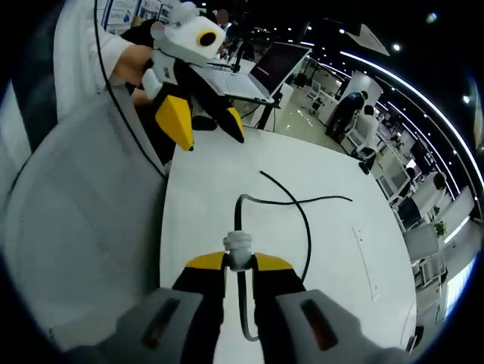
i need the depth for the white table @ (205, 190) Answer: I'd say 36.7 cm.
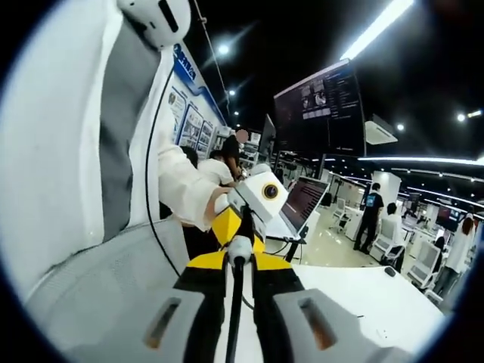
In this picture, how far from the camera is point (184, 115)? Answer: Close to 243.1 cm.
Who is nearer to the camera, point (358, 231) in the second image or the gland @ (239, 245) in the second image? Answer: The gland @ (239, 245) in the second image is closest.
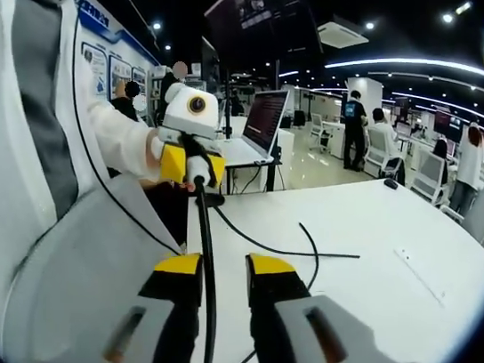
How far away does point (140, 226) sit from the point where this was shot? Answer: Maybe 30.4 cm.
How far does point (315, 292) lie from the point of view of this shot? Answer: Roughly 32.5 cm from the viewpoint.
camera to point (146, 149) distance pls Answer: It's about 28.8 cm away.
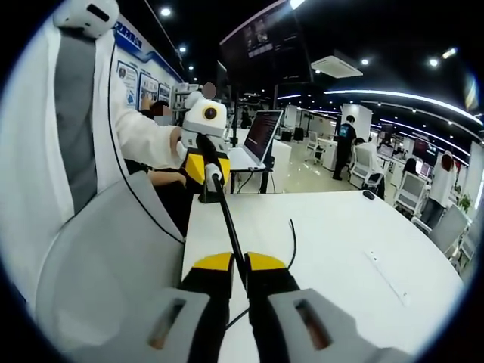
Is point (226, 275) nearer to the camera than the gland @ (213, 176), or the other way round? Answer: I'd say point (226, 275).
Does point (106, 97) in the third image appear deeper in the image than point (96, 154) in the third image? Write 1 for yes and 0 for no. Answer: 1
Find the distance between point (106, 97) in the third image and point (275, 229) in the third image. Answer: Just about 256.5 cm.
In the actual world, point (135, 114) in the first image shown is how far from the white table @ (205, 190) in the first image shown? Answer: Around 23.1 cm, point to point.
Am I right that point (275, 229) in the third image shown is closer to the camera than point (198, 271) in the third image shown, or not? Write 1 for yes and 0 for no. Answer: 0
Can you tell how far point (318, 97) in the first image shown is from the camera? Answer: Roughly 359.5 cm from the viewpoint.
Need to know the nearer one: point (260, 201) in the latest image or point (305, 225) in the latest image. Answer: That's point (305, 225) in the latest image.
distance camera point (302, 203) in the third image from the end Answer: Estimated at 67.1 cm.
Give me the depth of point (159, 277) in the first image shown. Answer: That's 21.8 cm.
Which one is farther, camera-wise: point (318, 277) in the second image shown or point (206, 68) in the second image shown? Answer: I think point (206, 68) in the second image shown.
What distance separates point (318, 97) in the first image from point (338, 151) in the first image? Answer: Around 189.1 cm, point to point.
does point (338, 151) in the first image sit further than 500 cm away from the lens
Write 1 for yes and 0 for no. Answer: 0
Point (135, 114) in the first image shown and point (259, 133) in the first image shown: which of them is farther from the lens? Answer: Farther: point (259, 133) in the first image shown
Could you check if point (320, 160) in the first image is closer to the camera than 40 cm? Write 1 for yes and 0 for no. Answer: 0
